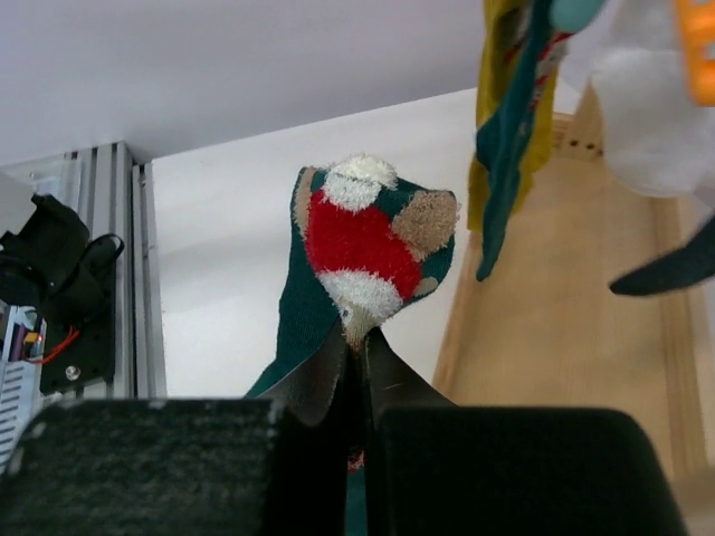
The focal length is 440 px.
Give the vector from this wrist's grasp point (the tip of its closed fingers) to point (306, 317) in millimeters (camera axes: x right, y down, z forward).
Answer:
(-18, -1, 2)

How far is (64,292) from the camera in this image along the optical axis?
42.7 centimetres

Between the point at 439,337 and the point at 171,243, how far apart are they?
353 mm

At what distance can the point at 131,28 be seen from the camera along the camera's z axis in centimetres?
56.7

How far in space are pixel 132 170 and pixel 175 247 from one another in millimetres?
208

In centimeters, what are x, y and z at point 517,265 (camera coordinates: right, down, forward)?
(18.0, -0.7, 50.5)

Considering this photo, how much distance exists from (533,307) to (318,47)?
19.50 inches

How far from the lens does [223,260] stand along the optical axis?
1.750ft

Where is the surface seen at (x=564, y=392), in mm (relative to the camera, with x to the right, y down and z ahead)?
(193, 116, 414)

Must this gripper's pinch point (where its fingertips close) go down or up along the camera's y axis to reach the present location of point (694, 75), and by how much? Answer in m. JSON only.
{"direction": "up", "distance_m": 0.077}

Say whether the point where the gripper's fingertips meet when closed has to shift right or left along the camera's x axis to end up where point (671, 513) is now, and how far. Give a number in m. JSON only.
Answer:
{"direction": "right", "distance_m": 0.023}

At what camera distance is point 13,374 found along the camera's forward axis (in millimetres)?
448

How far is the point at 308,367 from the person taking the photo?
0.096 m

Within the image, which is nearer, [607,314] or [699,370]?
[699,370]

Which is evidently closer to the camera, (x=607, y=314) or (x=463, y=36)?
(x=607, y=314)

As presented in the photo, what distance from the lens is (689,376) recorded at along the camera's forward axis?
0.392m

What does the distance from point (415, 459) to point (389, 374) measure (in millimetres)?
60

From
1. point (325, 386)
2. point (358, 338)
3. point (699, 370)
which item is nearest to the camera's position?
point (325, 386)

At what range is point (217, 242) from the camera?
21.67 inches

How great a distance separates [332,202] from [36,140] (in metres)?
0.712

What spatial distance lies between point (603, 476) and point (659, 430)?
456 millimetres

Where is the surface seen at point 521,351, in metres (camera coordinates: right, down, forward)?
(0.161, 0.081, 0.441)

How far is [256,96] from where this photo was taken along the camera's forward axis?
68.9 centimetres

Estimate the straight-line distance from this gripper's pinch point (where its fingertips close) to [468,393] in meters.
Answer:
0.303

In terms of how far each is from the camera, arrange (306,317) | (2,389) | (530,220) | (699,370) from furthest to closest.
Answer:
(530,220) → (2,389) → (699,370) → (306,317)

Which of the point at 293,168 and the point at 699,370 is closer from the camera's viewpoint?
the point at 699,370

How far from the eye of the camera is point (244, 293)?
1.652 feet
